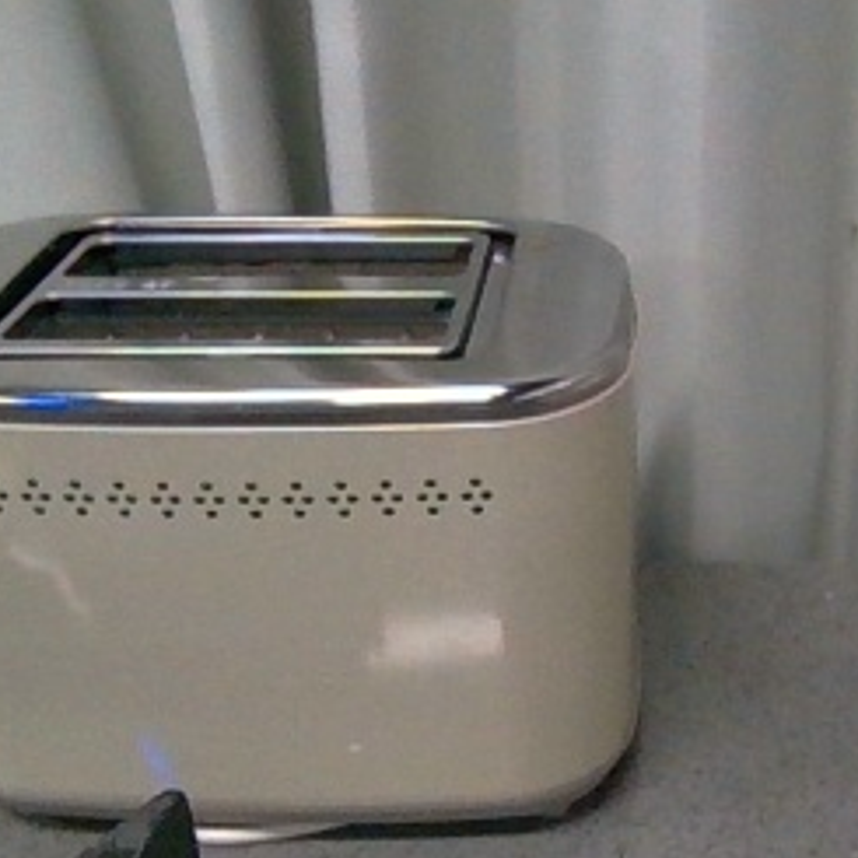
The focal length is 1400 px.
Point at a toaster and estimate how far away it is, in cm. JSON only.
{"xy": [257, 502], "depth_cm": 41.9}
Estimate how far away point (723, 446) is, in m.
0.649
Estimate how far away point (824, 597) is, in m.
0.641
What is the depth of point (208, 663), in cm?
45.2
